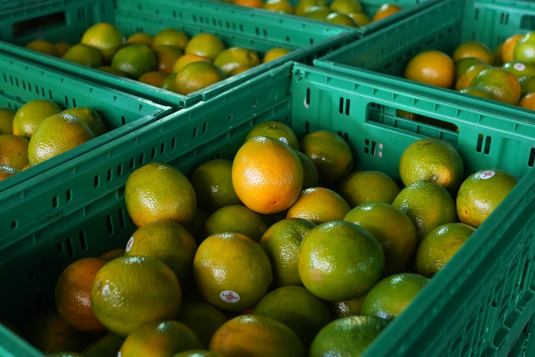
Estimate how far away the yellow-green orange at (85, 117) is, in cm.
85.2
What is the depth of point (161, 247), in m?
0.691
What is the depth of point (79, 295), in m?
0.668
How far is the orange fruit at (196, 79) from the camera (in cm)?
96.8
